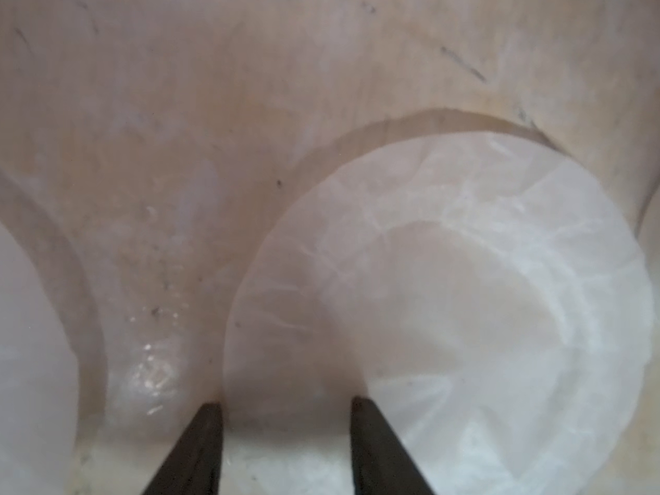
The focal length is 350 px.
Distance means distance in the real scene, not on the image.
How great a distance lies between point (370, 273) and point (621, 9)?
0.089m

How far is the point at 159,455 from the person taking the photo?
97 millimetres

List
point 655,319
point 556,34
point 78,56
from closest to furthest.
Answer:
point 78,56 → point 556,34 → point 655,319

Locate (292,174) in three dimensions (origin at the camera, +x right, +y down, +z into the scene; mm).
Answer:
(-10, -18, 88)

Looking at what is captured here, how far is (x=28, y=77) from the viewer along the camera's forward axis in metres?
0.072

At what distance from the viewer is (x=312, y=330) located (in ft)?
0.320

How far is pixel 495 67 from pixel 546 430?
0.098m

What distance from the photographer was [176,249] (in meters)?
0.086

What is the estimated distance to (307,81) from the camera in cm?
8.4

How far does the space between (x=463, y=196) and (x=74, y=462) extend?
0.125 meters

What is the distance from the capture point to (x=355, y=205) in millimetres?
92

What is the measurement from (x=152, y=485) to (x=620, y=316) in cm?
12.6

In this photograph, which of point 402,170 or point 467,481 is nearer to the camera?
point 402,170

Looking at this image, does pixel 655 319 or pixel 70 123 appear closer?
pixel 70 123

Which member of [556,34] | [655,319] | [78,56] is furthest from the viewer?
[655,319]

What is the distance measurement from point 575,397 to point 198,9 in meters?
0.143

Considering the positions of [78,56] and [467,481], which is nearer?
[78,56]

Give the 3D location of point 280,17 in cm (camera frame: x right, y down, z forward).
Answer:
(-1.2, -5.2, 8.0)

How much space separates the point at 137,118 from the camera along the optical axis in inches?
3.08

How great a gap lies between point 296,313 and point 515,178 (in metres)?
0.067

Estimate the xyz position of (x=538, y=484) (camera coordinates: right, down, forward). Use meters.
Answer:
(0.062, 0.066, 0.121)

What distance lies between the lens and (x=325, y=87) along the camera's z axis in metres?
0.085

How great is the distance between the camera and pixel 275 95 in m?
0.083
